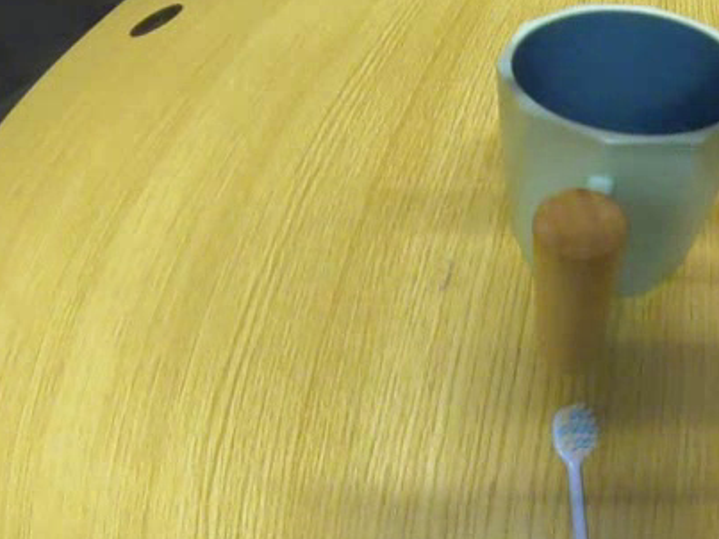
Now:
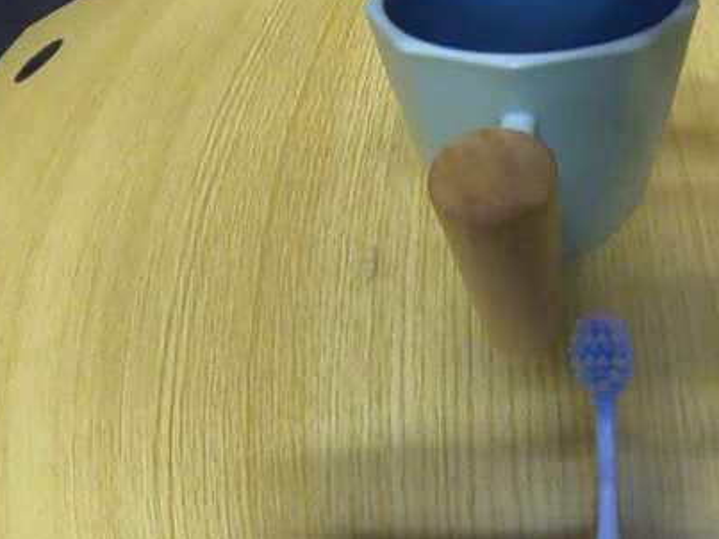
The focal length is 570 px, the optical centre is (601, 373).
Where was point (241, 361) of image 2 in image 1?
[314, 336]
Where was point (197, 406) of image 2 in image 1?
[263, 366]
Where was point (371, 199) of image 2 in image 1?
[457, 220]
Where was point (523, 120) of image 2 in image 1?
[604, 183]
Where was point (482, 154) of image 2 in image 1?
[576, 207]
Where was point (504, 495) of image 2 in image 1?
[519, 487]
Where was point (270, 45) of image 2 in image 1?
[386, 61]
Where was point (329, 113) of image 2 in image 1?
[431, 136]
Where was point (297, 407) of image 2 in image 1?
[356, 384]
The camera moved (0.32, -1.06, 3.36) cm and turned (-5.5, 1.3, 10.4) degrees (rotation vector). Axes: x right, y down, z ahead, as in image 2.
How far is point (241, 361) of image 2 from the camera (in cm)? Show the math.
Match in image 1: (314, 336)
Lens distortion: too large to triangulate
Depth ≈ 18.0 cm
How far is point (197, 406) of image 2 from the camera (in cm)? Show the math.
Match in image 1: (263, 366)
Lens distortion: too large to triangulate
Depth ≈ 17.5 cm
